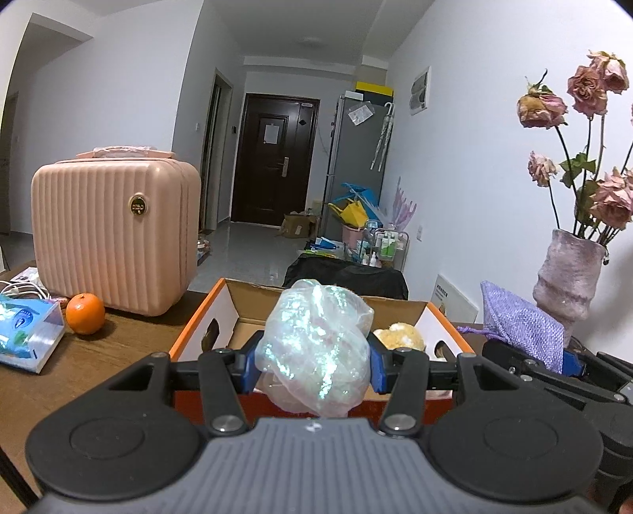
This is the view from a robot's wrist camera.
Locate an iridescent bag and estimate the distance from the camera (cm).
x=317, y=348, 11 cm

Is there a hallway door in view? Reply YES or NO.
YES.

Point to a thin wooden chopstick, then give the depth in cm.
I don't see the thin wooden chopstick anywhere in the frame.

